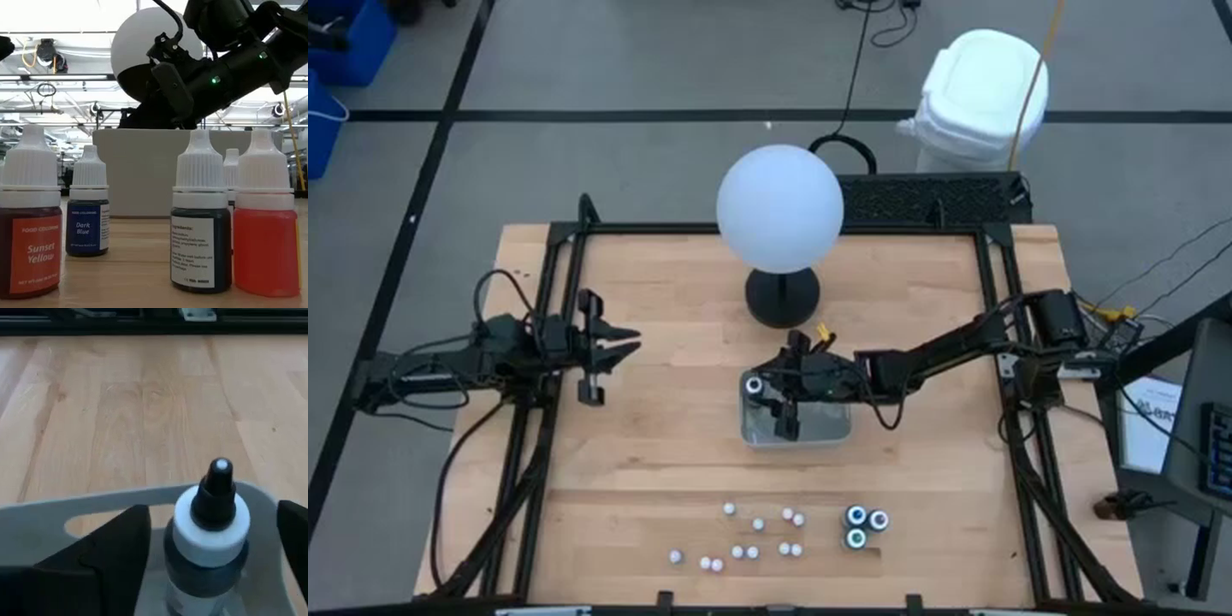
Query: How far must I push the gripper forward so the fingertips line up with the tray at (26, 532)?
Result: 0.9 centimetres
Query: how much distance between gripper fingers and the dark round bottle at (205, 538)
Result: 1.8 centimetres
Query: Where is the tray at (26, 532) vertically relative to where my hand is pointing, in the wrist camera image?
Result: Down: 1.7 centimetres
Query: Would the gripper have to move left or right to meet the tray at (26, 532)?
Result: Left
